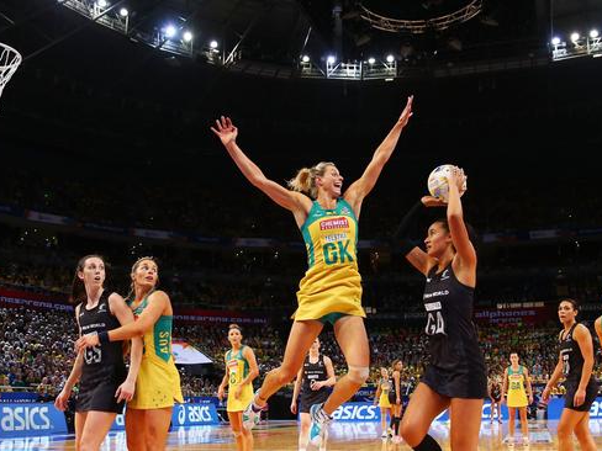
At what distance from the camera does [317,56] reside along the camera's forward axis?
33182mm

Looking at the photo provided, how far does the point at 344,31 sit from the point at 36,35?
13.0 meters

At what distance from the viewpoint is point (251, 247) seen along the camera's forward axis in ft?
152

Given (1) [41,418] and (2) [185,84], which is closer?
(1) [41,418]

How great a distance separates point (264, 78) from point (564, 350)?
27431 millimetres

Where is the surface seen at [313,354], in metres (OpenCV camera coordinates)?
(0.25, 2.50, 13.94)

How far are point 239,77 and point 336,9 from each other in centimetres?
1108

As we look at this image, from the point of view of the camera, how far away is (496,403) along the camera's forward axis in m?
30.4

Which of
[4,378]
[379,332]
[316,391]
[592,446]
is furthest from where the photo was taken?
[379,332]

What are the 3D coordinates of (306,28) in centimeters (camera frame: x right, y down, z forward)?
(24, -863, 3148)

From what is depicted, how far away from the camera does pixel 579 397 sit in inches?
327

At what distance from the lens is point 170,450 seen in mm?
15306

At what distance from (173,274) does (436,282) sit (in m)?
39.9

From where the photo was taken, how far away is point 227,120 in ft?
22.2

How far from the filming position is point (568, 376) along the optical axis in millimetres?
9711

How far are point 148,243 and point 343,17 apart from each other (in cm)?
2397

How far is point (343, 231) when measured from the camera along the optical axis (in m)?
6.54

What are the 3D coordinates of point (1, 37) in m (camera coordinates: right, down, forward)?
(-11.95, -7.52, 28.79)

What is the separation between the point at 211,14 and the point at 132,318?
26.7m

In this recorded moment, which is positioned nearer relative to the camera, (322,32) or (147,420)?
(147,420)

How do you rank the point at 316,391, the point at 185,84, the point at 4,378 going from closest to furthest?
the point at 316,391
the point at 4,378
the point at 185,84

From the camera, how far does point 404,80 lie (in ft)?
119

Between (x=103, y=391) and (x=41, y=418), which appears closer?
(x=103, y=391)
